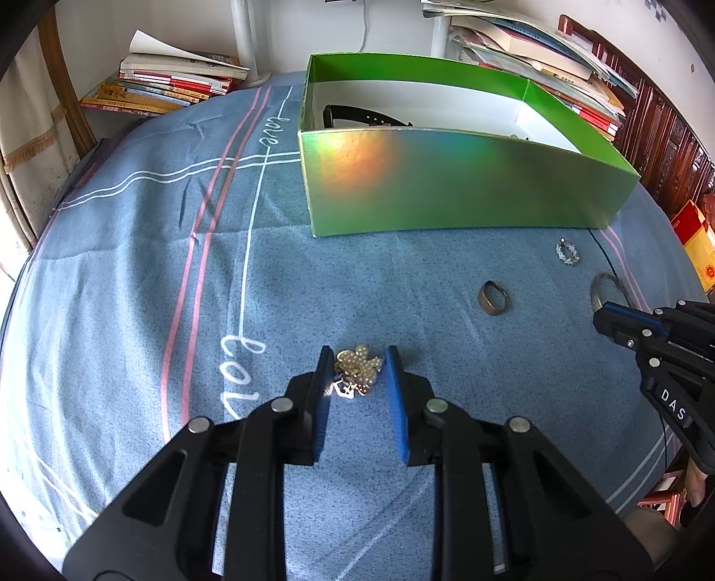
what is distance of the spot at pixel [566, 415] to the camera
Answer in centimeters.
10.9 centimeters.

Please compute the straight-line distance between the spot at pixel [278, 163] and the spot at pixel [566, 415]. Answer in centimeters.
28.1 centimeters.

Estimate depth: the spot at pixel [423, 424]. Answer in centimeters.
7.4 centimeters.

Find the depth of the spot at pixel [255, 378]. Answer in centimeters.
12.5 centimeters.

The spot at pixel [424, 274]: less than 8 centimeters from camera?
No.

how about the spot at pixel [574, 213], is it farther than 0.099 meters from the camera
Yes.

